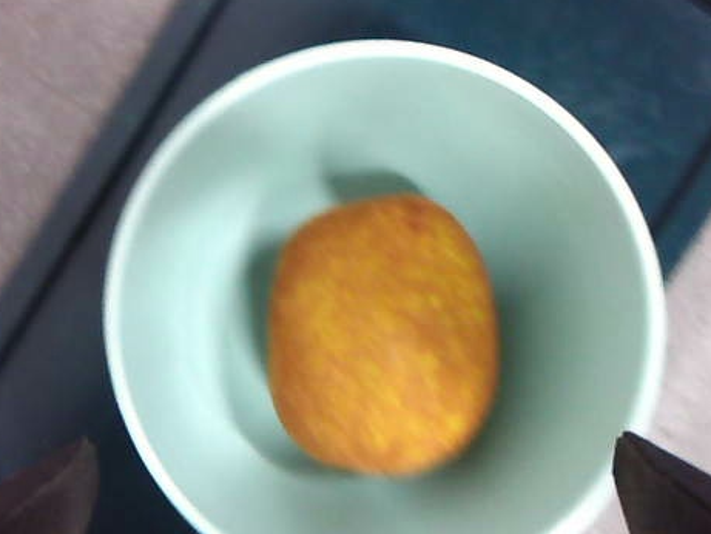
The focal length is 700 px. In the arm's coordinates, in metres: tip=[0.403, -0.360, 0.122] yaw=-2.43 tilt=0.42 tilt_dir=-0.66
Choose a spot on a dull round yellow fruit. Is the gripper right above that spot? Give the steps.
Dull round yellow fruit: at (383, 321)
Going straight down, the gripper lands at: (379, 421)
Offset right in the picture ≈ 0.001 m
Offset up in the picture ≈ 0.024 m
Picture right, in the arm's axes = (cos(yaw), sin(yaw)) = (cos(-2.43), sin(-2.43)) = (-0.757, -0.653)
Picture up, in the arm's axes = (-sin(yaw), cos(yaw)) = (0.653, -0.757)
Move = offset right × picture right + offset up × picture up = 0.001 × (-0.757, -0.653) + 0.024 × (0.653, -0.757) = (0.015, -0.019) m
New position = tip + move = (0.403, -0.360) + (0.015, -0.019) = (0.418, -0.379) m
Distance to move = √(0.015² + (-0.019)²) = 0.024 m
Lined up (within 0.02 m)? 0.024 ≥ 0.02, so no
